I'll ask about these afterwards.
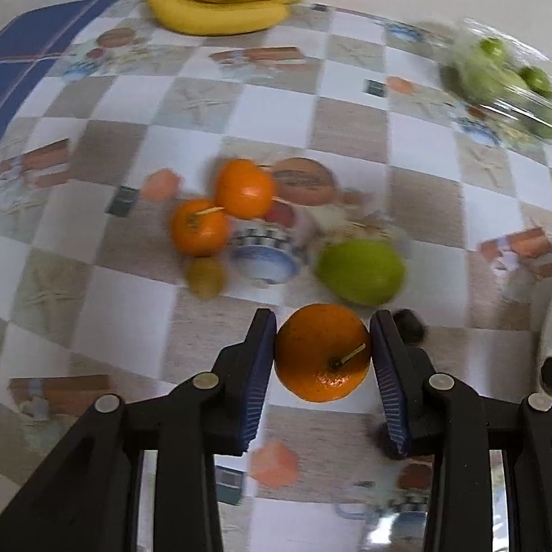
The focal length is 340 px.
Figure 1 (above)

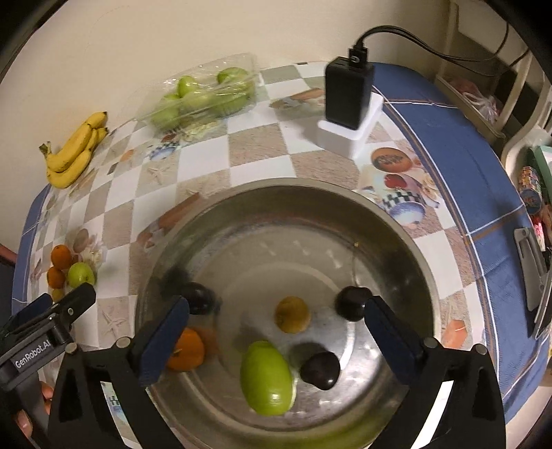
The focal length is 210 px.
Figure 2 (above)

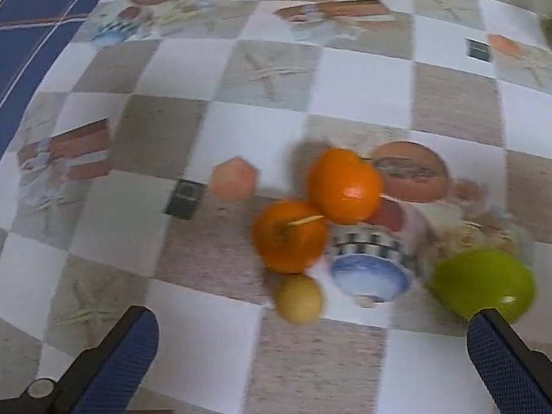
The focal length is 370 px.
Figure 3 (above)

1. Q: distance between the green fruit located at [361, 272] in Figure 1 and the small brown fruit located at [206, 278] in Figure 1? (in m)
0.090 m
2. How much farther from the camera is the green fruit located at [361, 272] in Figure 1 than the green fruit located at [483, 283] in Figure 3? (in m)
0.030 m
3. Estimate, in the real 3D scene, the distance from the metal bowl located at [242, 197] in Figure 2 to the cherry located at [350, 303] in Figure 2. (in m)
0.117 m
